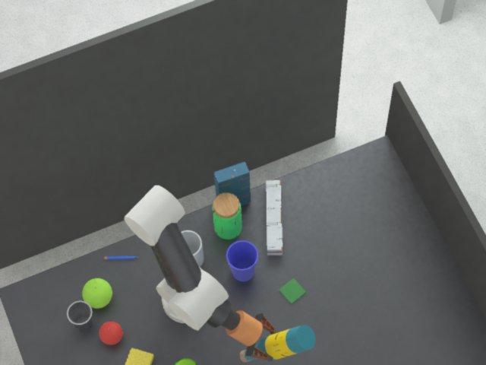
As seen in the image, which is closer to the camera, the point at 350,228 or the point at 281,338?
the point at 281,338

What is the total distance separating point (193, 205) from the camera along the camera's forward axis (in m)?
4.136

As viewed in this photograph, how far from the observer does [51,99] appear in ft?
10.850

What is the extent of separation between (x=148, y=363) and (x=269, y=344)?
388 mm

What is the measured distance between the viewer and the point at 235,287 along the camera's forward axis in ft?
11.032

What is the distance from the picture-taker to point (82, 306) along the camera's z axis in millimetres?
3282

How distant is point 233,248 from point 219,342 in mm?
250

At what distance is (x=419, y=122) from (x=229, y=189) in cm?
53.1

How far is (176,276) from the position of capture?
114.73 inches

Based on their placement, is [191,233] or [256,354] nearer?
[256,354]

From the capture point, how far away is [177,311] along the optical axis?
294.6 centimetres

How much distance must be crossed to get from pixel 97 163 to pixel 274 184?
58.4 cm

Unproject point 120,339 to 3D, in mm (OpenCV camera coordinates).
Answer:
(-321, 410, 3281)

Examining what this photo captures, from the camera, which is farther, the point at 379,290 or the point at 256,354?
the point at 379,290

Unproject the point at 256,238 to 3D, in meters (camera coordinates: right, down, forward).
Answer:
(0.036, 0.152, 3.422)

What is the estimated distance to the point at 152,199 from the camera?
9.527 ft

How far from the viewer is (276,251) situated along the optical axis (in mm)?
3374
